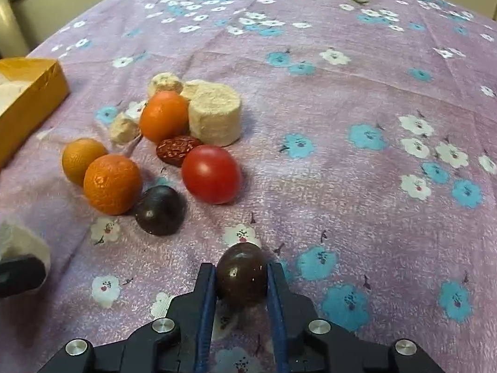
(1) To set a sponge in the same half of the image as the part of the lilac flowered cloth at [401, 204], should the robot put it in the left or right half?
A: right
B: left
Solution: A: right
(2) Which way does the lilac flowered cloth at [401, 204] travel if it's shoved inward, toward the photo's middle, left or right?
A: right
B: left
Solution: B: left
